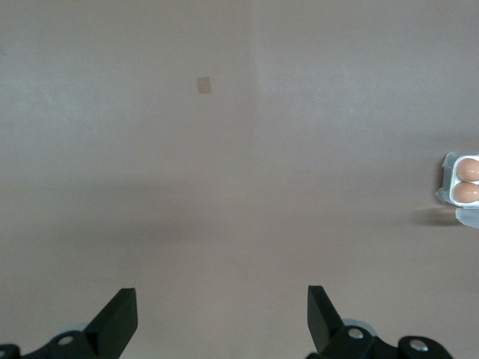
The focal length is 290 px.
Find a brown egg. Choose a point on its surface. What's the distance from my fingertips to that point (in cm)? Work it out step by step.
Where the fingertips would meet: at (223, 292), depth ≈ 16.4 cm
Brown egg: at (468, 167), depth ≈ 53.5 cm
Forward = object depth − fingertip depth = 53.5 − 16.4 = 37.1 cm
Right of the fingertips ≈ 43.2 cm
Down from the fingertips ≈ -9.0 cm
Distance = √(forward² + right² + down²) = √(37.1² + 43.2² + (-9.0)²) = 57.7 cm
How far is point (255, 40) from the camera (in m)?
0.53
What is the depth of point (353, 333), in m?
0.10
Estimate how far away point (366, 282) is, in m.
0.62
